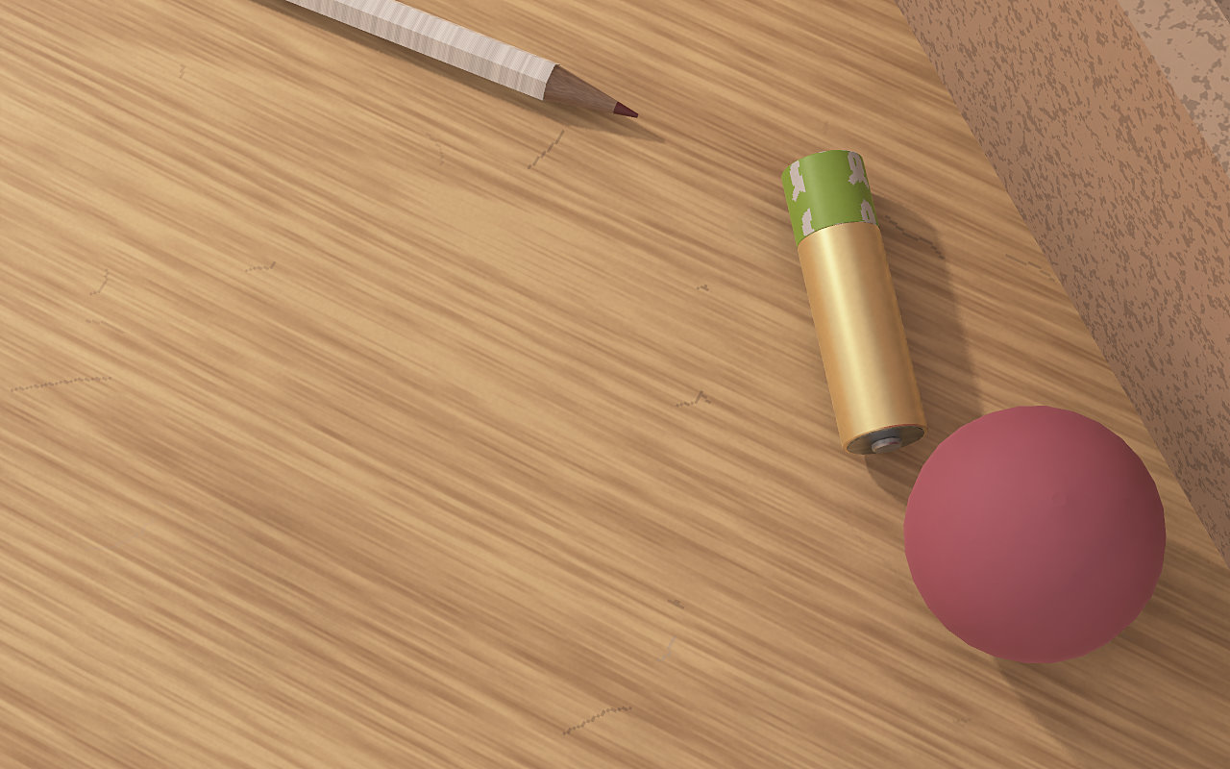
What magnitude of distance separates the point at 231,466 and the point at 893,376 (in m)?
0.11

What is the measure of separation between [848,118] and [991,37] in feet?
0.12

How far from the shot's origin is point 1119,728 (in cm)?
33.1

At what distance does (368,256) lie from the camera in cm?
35.8

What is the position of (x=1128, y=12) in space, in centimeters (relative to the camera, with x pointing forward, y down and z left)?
(28.9, -5.2, -7.2)

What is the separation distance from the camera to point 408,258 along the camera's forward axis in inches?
14.10

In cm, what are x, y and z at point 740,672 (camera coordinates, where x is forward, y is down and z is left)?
(33.5, 4.7, -2.0)

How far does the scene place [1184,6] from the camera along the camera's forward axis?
0.948 feet

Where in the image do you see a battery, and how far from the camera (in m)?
(853,303), 0.340 m

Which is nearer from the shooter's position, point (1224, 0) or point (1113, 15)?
point (1113, 15)

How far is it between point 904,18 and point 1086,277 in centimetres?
6.2

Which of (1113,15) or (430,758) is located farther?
(430,758)

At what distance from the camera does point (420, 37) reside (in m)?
0.36

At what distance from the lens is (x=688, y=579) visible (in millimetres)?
340

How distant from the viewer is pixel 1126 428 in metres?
0.35

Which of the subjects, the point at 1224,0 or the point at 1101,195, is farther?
the point at 1224,0

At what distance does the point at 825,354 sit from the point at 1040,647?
0.06 metres

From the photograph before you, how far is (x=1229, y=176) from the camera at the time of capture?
280 mm
